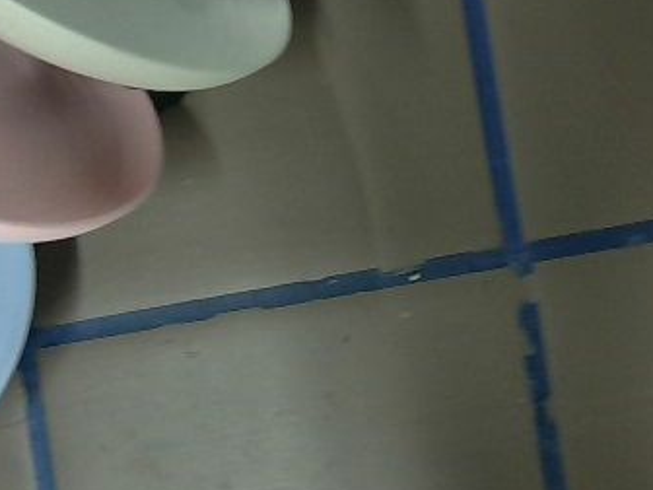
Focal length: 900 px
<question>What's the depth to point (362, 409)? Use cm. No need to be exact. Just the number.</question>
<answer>43</answer>
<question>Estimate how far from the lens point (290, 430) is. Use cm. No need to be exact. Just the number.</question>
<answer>43</answer>
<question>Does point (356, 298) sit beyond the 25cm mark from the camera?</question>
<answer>Yes.</answer>
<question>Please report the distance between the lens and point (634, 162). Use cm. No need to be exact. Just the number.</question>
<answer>44</answer>
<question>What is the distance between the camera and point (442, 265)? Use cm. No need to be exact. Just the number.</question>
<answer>43</answer>
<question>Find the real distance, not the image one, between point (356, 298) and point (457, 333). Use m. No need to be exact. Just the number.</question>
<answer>0.05</answer>
